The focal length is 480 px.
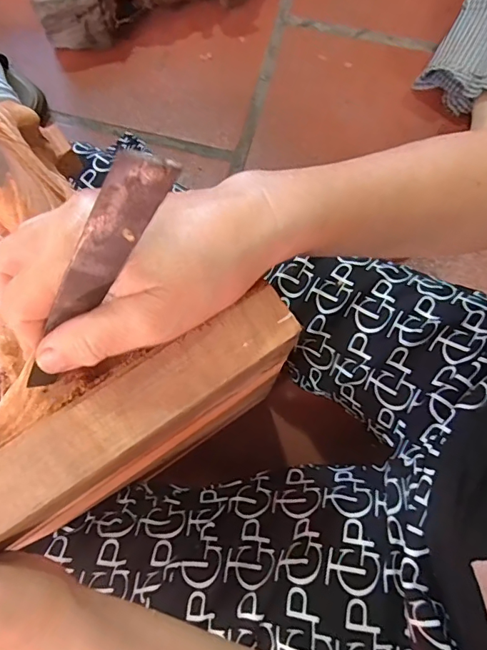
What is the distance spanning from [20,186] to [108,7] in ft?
1.658

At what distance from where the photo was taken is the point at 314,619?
0.369 meters

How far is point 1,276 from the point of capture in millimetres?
208

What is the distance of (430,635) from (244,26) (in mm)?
833

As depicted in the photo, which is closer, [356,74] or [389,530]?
[389,530]

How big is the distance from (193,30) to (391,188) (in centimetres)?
69.3

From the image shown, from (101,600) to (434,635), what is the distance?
0.753 ft

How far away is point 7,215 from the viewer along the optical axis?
354 mm

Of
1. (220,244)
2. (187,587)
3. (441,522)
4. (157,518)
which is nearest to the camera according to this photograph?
(220,244)

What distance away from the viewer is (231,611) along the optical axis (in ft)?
1.214

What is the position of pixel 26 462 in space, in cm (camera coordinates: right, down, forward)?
(-9.9, 6.2, 21.5)

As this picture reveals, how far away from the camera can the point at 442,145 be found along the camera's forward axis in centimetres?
26.7

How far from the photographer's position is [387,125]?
28.90 inches

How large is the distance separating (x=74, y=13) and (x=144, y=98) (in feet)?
0.472

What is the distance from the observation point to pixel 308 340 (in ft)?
1.610

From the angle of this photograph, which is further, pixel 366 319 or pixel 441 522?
pixel 366 319

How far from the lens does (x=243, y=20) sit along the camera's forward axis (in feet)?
2.545

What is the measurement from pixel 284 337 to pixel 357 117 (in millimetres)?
623

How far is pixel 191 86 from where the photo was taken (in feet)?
2.424

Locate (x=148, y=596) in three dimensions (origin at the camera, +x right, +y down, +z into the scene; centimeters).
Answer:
(-7.4, 21.0, 37.0)

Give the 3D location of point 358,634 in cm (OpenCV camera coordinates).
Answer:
(8.4, 22.9, 35.7)

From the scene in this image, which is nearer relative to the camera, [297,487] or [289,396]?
[297,487]

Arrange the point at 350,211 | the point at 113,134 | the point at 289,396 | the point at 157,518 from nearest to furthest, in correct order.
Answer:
the point at 350,211 → the point at 157,518 → the point at 289,396 → the point at 113,134
